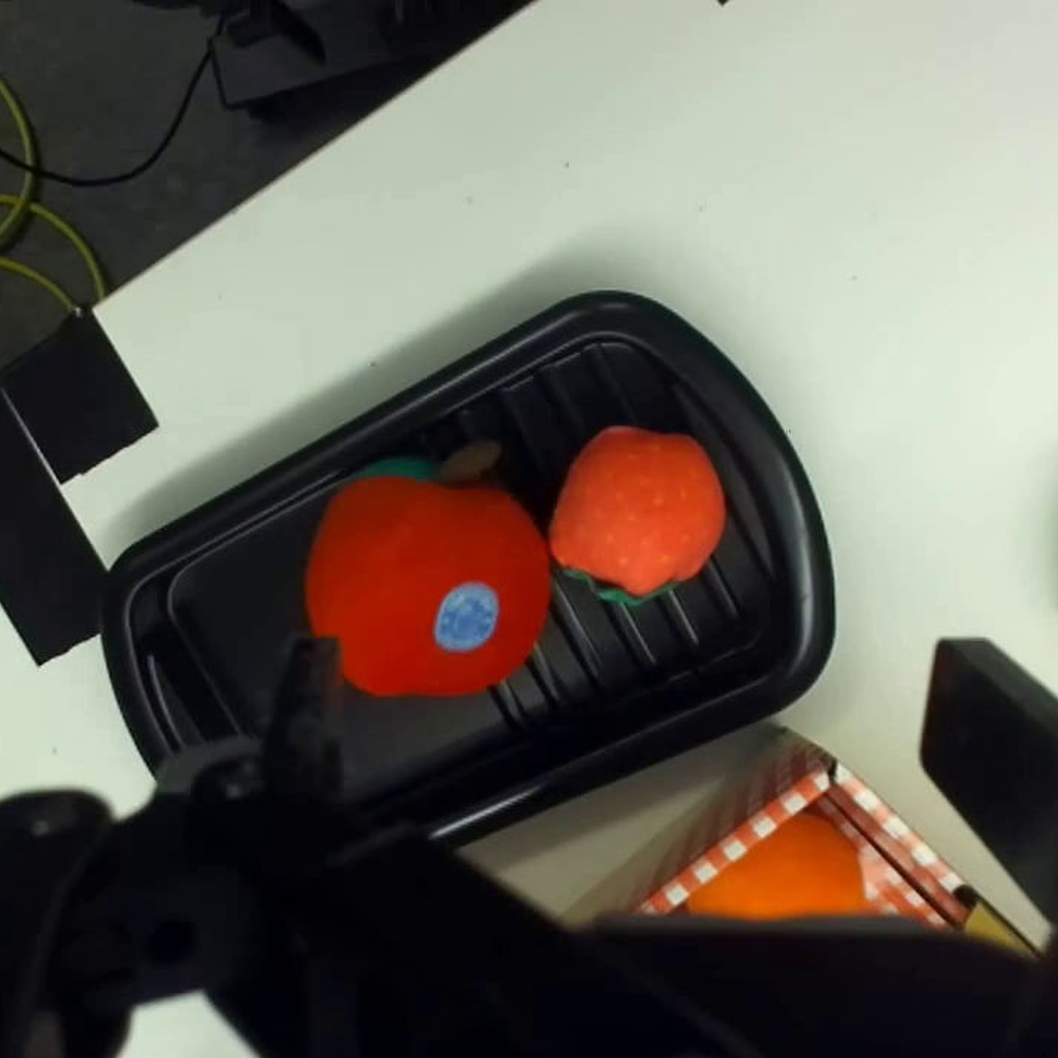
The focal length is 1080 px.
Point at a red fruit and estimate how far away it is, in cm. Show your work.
Pixel: (634, 534)
Edges: (568, 477), (718, 539)
Apparent size = √((718 - 568)² + (539 - 477)²) = 162 px
Real size ≈ 5.1 cm
Depth = focal length × real size / apparent size = 1080 × 5.1 / 162 = 34.0 cm
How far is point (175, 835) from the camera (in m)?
0.113
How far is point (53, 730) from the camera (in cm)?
44.9
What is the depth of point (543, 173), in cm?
36.4
